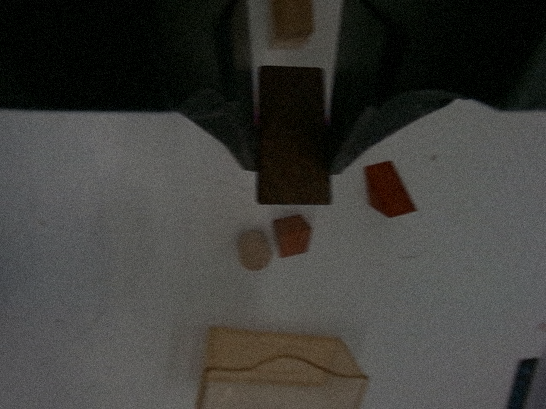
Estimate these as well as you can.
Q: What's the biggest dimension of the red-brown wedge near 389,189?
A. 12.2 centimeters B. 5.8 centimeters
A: B
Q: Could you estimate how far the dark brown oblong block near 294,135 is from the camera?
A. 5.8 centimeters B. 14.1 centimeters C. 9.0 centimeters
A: B
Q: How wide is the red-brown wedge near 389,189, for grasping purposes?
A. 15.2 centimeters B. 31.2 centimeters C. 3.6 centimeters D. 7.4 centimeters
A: C
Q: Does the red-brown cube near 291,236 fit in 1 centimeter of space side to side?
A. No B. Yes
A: A
